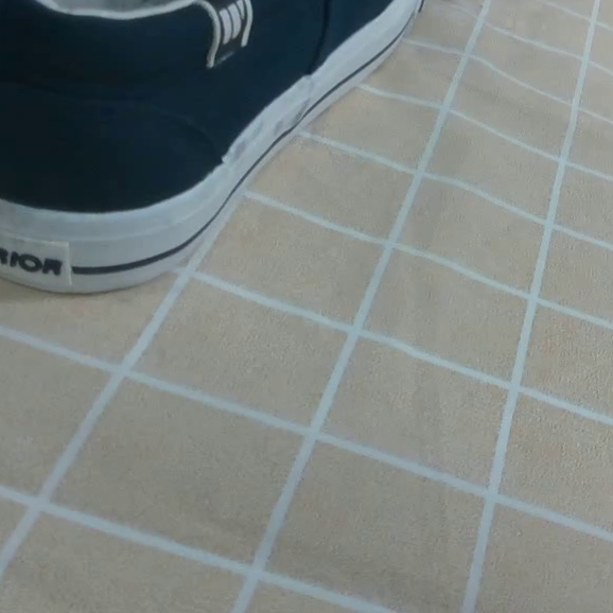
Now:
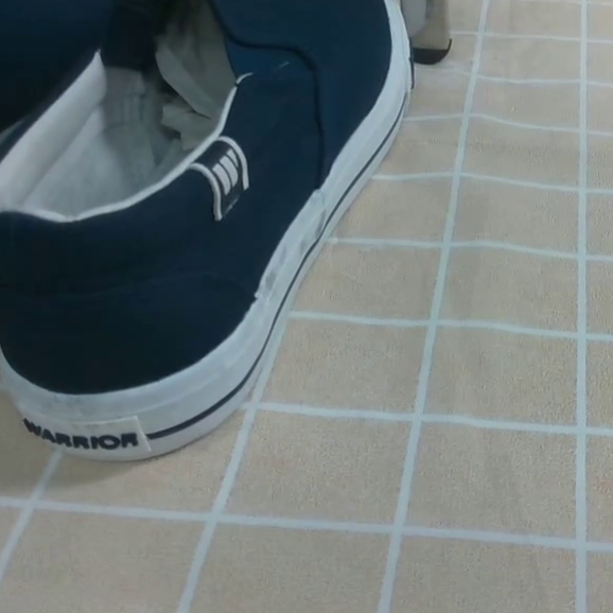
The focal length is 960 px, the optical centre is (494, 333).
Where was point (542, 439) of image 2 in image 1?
[474, 385]
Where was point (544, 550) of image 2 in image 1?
[454, 492]
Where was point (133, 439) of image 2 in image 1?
[56, 267]
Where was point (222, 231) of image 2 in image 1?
[208, 81]
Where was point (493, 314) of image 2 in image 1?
[452, 253]
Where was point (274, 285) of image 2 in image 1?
[241, 156]
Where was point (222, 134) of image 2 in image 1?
out of view
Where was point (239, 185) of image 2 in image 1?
[238, 39]
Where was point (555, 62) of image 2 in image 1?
[561, 32]
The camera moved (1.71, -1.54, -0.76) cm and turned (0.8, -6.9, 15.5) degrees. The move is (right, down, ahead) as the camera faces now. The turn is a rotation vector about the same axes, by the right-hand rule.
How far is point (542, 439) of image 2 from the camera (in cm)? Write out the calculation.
In image 1: (474, 385)
Lens distortion: small
With the camera's turn undone = (474, 385) rotated by (-0.8, 6.9, -15.5) degrees = (605, 386)
Disparity in x = 605 − 542 = 63 px
Pixels from centre = 605 − 494 = 111 px
Depth = (focal length × move right − pixels from centre × move ahead) ÷ disparity = (960 × 1.71 − 111 × (-0.76)) ÷ 63 = (1641.6 − (-84.36)) ÷ 63 = 1725.96 ÷ 63 = 27.4 cm
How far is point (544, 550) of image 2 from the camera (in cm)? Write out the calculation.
In image 1: (454, 492)
Lens distortion: small
With the camera's turn undone = (454, 492) rotated by (-0.8, 6.9, -15.5) degrees = (615, 496)
Disparity in x = 615 − 544 = 71 px
Pixels from centre = 615 − 494 = 121 px
Depth = (focal length × move right − pixels from centre × move ahead) ÷ disparity = (960 × 1.71 − 121 × (-0.76)) ÷ 71 = (1641.6 − (-91.96)) ÷ 71 = 1733.56 ÷ 71 = 24.4 cm
